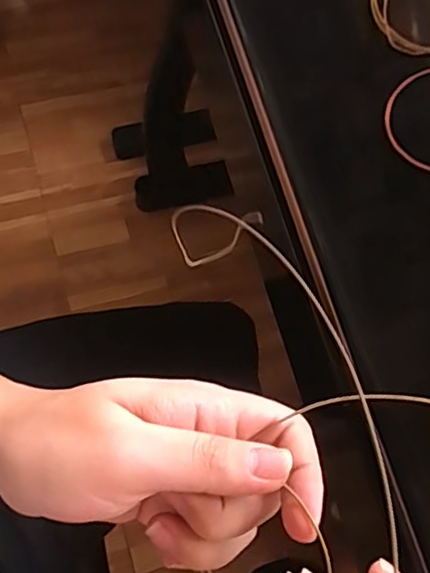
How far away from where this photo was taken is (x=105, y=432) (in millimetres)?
191

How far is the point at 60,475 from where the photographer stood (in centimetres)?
18.8

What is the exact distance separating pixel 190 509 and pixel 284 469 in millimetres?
38

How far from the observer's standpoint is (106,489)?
0.622ft

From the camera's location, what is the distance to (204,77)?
1320mm

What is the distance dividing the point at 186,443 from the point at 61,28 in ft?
4.593

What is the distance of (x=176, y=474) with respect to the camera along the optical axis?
0.628ft

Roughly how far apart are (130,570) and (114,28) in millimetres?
1143

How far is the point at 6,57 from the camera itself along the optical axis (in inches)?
52.63

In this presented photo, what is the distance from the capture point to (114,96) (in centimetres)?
131.8

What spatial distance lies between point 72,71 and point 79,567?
1.131m

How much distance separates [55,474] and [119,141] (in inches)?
44.65

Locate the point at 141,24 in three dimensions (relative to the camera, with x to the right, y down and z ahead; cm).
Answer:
(-16.7, -57.9, 137.8)

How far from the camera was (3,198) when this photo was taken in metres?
1.206

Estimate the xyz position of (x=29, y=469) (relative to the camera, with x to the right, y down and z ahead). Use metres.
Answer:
(-0.062, 0.061, 0.190)

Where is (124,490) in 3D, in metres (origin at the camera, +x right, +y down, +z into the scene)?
(-0.030, 0.068, 0.191)

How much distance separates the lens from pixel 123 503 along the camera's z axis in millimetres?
194

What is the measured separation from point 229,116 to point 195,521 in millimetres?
1159
